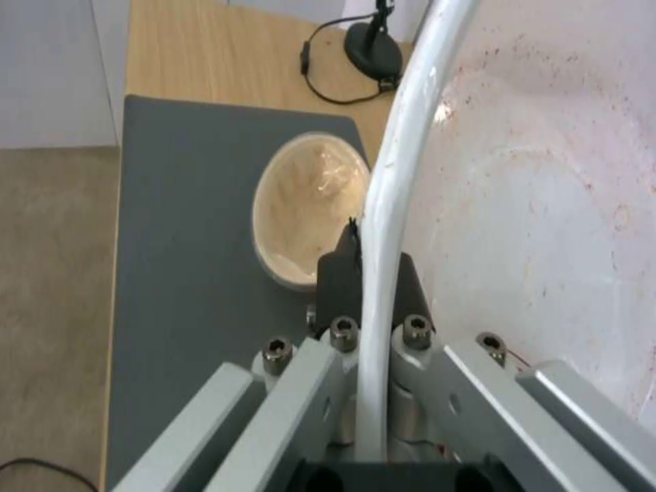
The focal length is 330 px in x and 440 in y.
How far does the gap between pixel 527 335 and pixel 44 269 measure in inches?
53.30

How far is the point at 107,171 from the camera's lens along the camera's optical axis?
4.153 feet

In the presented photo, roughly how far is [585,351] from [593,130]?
0.269ft

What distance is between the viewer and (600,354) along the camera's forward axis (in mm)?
164

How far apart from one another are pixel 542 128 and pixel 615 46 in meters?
0.037

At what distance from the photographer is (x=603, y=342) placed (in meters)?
0.163

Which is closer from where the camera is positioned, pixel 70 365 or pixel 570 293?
pixel 570 293

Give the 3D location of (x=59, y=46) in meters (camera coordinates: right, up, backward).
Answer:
(-0.862, 0.478, -1.056)

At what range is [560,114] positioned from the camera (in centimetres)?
15.9

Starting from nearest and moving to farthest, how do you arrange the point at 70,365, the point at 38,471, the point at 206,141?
the point at 206,141, the point at 38,471, the point at 70,365

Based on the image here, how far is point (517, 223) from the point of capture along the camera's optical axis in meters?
0.164

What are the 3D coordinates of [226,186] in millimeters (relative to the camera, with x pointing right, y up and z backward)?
(-144, 62, -470)

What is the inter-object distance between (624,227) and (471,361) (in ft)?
0.466

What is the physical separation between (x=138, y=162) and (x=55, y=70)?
3.217ft

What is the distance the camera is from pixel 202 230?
0.434 metres

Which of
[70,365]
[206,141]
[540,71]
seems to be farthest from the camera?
[70,365]

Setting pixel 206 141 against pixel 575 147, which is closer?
pixel 575 147

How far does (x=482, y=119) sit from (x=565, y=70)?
4.1 centimetres

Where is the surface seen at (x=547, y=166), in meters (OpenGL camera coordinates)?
(0.109, 0.029, -0.163)

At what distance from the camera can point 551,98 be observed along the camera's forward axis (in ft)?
0.514

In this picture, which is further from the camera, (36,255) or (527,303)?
(36,255)

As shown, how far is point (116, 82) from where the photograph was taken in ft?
3.867

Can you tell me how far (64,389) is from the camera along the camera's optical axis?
0.941m
